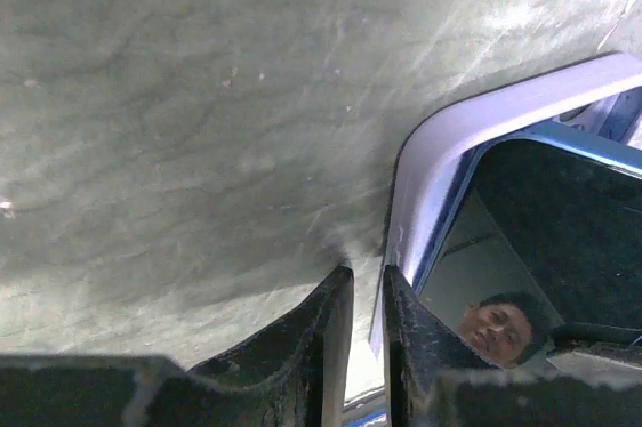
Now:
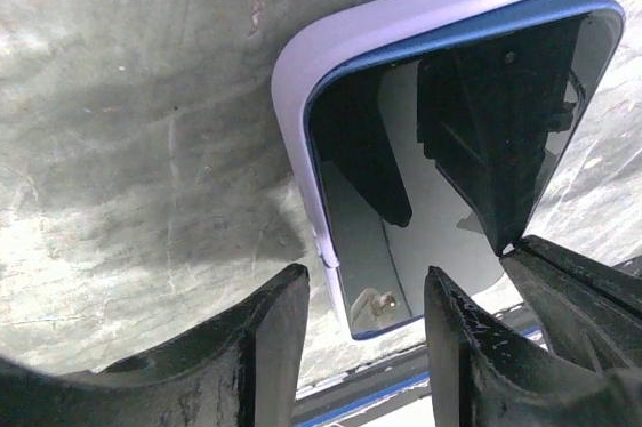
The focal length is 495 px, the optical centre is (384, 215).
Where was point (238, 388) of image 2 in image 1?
on the gripper
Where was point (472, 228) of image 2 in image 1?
hidden
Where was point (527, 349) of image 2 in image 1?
on the gripper
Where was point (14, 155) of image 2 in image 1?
[204, 241]
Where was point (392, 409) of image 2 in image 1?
out of view
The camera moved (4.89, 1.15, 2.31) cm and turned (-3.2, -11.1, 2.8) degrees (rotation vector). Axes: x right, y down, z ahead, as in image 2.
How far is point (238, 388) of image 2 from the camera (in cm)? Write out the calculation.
Match in image 1: it moves with the camera, so can't triangulate
Depth by eye ≈ 8.1 cm
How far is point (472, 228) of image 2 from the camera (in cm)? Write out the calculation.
Match in image 1: hidden, so can't triangulate
Depth by eye ≈ 15.9 cm
